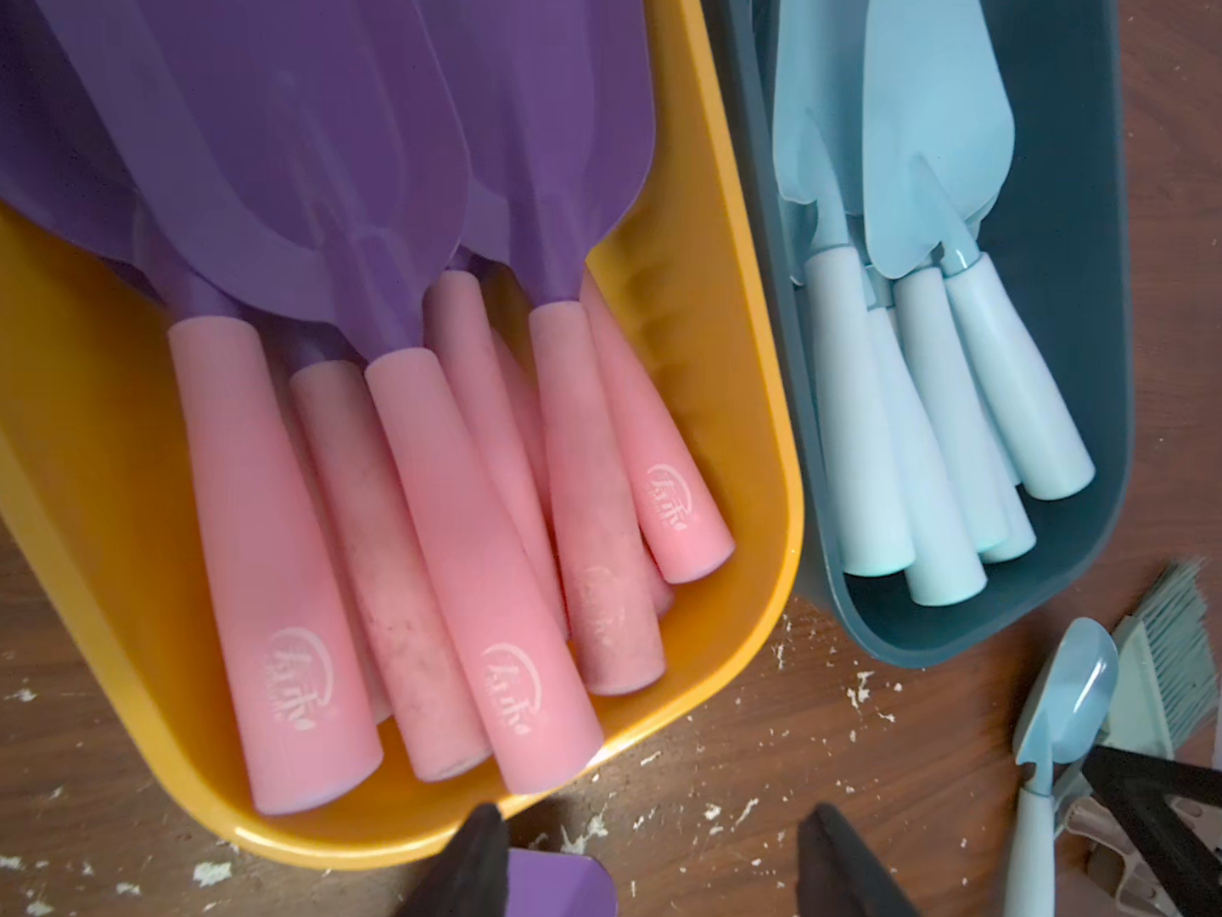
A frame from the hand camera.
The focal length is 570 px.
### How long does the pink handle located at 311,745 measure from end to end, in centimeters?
10.5 centimetres

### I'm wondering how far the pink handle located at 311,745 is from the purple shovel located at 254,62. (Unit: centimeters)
14.2 centimetres

